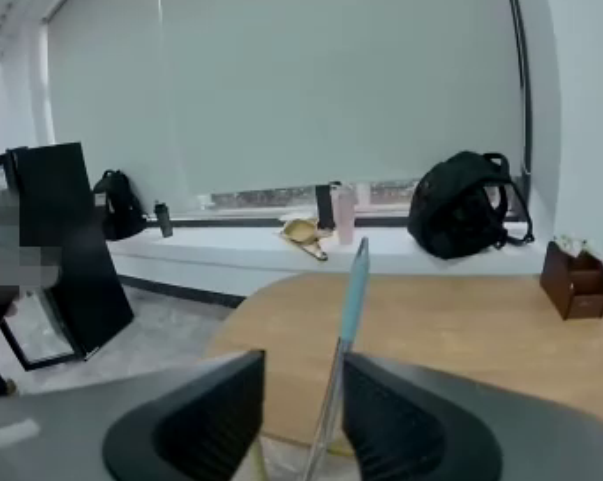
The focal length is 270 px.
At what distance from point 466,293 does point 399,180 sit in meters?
0.647

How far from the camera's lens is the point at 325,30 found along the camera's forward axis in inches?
36.88

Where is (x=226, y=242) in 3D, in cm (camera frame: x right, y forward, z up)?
(-39.3, 137.1, -1.1)

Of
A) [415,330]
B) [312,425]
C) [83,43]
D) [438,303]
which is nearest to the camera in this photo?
[312,425]

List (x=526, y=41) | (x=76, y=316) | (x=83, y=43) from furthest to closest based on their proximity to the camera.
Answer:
(x=83, y=43) > (x=76, y=316) > (x=526, y=41)

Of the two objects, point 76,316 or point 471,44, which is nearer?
point 471,44

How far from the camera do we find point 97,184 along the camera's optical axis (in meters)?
1.645

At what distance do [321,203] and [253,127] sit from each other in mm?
503

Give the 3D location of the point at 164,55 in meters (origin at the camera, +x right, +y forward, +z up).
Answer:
(-0.782, 1.224, 1.044)

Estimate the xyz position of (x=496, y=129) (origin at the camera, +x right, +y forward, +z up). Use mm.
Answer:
(778, 870, 437)

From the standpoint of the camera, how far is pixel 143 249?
1.588 metres

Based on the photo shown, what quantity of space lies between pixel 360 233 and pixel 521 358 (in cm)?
88.0

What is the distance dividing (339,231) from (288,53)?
82.6 cm

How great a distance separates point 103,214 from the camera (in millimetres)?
1615

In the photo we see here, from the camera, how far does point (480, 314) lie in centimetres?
49.9

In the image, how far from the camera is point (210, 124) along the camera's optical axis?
1297mm

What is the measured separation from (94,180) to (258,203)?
4.942 ft

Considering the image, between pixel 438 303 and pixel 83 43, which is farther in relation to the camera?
pixel 83 43

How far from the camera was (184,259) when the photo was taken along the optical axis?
145.9 cm

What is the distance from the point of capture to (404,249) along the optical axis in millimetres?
1005

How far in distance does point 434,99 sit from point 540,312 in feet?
2.799

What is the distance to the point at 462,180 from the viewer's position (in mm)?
753

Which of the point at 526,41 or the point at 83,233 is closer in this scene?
the point at 526,41
